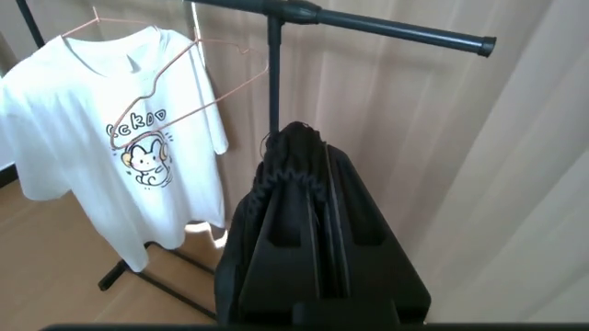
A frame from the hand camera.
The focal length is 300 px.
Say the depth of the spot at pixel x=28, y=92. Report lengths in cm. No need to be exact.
Around 61 centimeters

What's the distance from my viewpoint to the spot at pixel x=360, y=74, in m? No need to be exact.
Around 0.75 meters

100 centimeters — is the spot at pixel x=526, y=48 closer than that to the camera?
Yep

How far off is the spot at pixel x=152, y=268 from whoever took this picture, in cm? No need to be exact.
Around 140 centimeters

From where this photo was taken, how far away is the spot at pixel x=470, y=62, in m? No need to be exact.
Around 0.61 meters

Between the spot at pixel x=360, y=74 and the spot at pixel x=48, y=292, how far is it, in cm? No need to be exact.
Around 153 centimeters

